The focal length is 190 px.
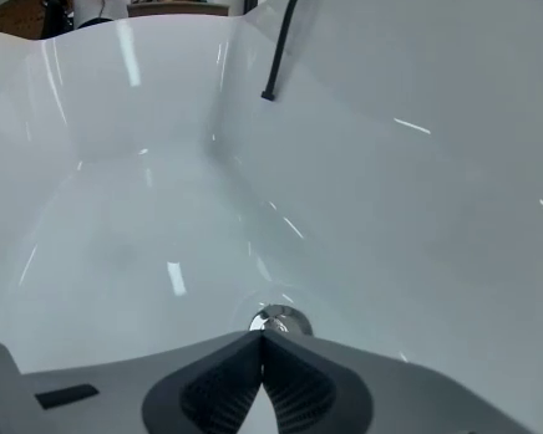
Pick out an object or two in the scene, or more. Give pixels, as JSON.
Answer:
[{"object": "stopper", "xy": [282, 322]}]

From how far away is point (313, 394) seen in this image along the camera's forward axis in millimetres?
58

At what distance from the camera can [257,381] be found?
0.269 ft

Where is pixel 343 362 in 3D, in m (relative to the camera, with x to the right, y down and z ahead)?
(0.031, 0.059, 0.062)

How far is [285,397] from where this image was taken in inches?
2.76

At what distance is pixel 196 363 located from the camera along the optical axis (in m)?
0.06

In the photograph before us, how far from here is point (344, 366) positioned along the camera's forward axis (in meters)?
0.06

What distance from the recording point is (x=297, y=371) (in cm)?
6.7

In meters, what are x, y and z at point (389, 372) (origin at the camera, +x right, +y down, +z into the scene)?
(0.046, 0.057, 0.051)

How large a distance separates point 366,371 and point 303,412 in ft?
0.12

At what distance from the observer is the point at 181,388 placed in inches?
1.71

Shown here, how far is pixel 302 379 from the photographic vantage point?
0.211ft
